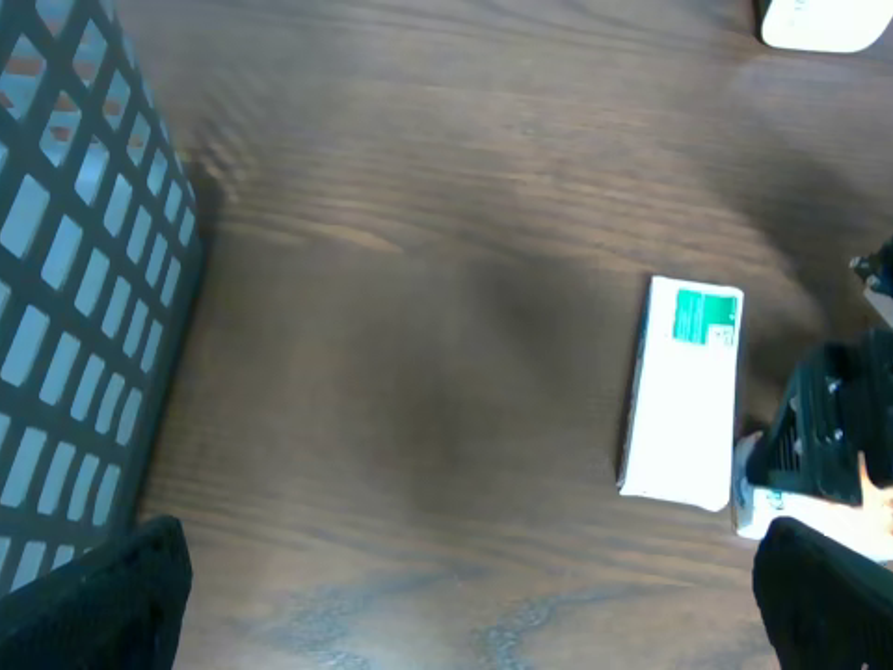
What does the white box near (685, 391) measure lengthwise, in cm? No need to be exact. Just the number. 12
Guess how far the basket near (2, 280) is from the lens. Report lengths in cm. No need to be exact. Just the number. 18
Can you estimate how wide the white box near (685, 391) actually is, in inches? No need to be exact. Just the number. 2
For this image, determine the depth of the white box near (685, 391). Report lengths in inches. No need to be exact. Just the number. 12
